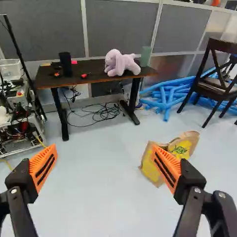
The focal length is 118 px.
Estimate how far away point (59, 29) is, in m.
1.183
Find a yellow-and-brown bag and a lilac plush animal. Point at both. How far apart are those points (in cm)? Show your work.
Yellow-and-brown bag: at (185, 147), depth ≈ 100.9 cm
Lilac plush animal: at (122, 63), depth ≈ 93.9 cm
Offset across the image ≈ 88.7 cm
Depth offset = 100.9 - 93.9 = 7.0 cm
Total distance = √(offset across the image² + depth offset²) = √(88.7² + 7.0²) = 89.0 cm
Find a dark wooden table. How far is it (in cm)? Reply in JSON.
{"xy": [48, 79], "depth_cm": 95.7}
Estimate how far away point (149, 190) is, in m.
0.930
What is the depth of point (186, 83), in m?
2.018
